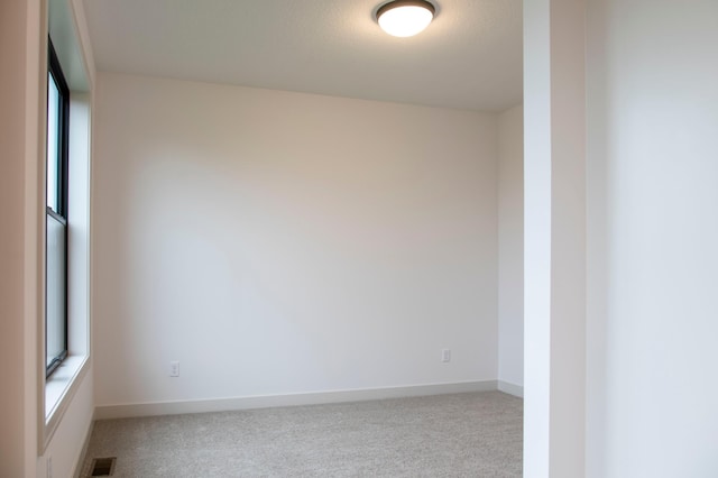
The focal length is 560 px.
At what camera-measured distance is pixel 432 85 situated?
461cm

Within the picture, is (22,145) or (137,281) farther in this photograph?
(137,281)

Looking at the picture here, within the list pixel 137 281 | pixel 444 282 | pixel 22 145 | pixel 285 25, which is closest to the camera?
pixel 22 145

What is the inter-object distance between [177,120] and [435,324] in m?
2.87

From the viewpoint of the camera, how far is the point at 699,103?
5.19ft

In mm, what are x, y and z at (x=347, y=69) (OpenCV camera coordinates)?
(-89, -1281, 4195)

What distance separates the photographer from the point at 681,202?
1631 mm

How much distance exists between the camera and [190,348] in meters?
4.41

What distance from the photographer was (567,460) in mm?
1909

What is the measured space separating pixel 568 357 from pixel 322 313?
306cm

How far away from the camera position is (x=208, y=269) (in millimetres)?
4477

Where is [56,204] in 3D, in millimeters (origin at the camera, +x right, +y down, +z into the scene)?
(-1868, -211, 3439)

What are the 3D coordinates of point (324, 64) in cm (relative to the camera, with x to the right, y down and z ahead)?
(-25, -128, 409)

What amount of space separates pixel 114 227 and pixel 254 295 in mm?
1192

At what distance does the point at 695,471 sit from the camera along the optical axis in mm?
1568

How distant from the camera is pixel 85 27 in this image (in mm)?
3344

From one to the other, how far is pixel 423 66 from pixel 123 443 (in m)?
3.33

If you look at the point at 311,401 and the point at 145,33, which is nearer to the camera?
the point at 145,33

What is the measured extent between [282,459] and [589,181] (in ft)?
7.94

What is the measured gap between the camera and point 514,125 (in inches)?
205

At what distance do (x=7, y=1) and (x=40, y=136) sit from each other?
402 millimetres

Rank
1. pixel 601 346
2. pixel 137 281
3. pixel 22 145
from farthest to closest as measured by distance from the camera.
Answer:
pixel 137 281 > pixel 601 346 > pixel 22 145

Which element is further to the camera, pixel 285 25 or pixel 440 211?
pixel 440 211
